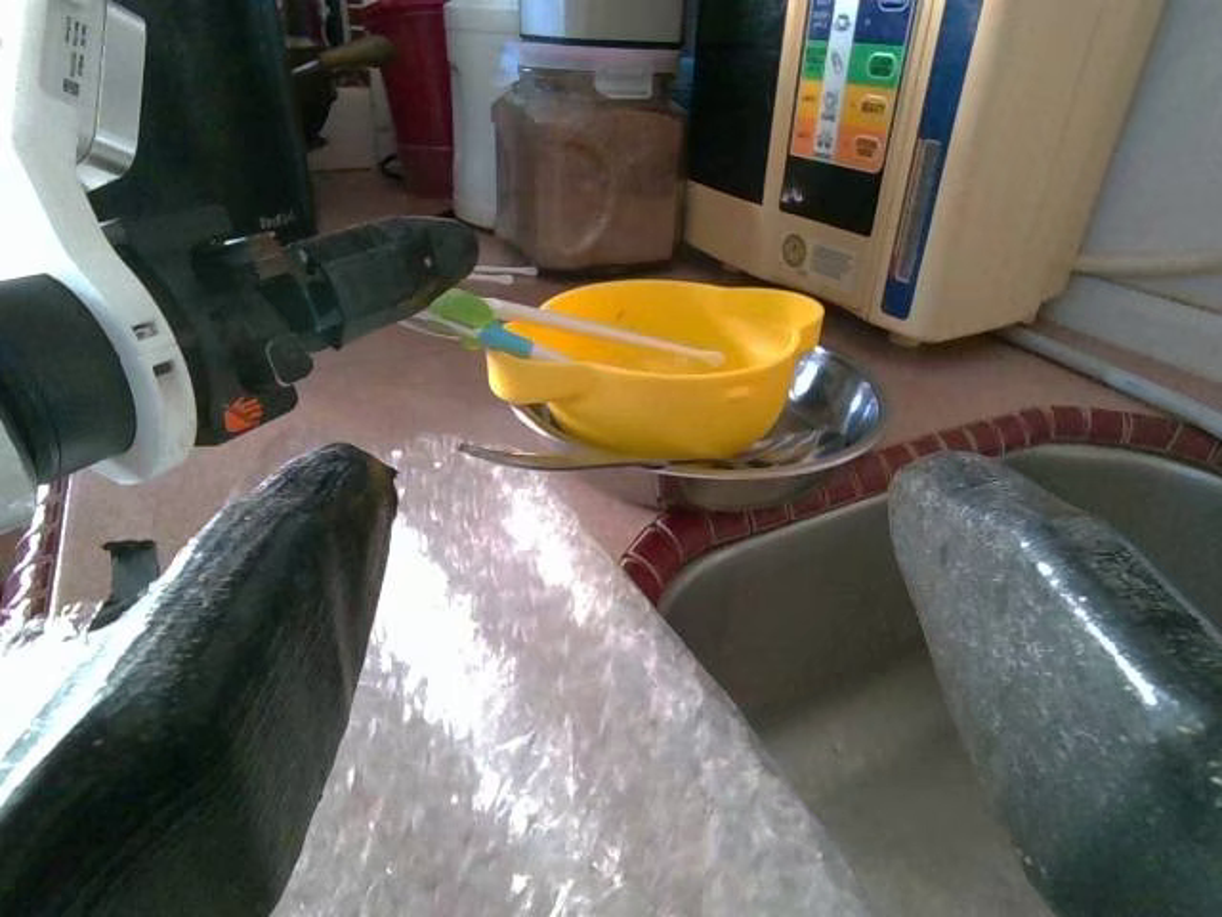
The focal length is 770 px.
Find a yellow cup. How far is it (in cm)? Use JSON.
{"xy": [631, 400], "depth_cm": 27.5}
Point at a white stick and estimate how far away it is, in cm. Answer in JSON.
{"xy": [506, 310], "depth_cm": 29.9}
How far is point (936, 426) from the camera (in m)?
0.376
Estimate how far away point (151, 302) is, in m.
0.173
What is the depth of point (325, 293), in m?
0.217
